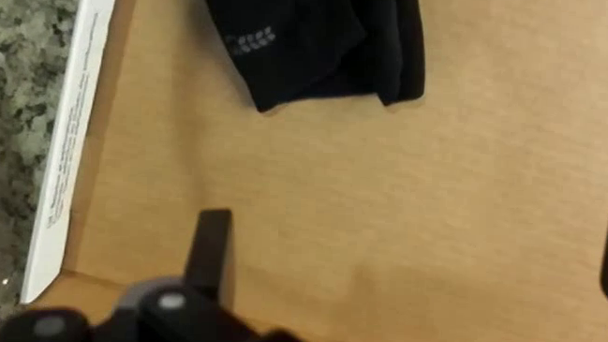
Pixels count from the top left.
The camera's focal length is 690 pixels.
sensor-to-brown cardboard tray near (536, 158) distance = 36.2 centimetres
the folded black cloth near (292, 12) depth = 31.0 centimetres
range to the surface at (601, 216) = 37.5 centimetres
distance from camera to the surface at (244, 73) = 32.5 centimetres
